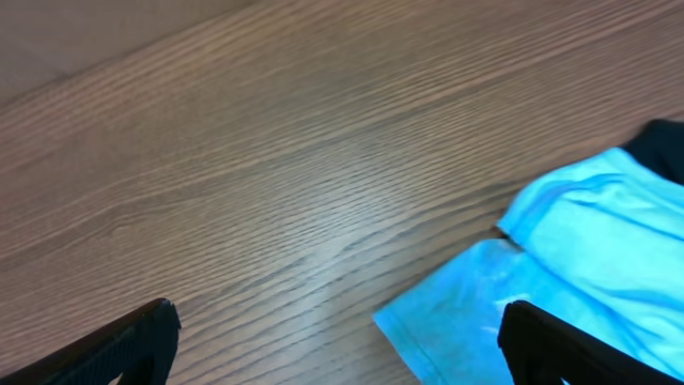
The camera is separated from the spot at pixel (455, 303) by 25.8 cm.
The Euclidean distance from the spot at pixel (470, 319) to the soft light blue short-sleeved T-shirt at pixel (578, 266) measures 8.2 cm.
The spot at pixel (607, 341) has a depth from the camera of 22.9 cm.
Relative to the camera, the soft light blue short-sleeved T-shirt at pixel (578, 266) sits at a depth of 23.5 cm.
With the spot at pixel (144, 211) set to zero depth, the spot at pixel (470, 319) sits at -5.3 cm.
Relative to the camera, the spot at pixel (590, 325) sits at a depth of 23.3 cm.
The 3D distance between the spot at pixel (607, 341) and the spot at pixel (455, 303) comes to 9.8 cm.
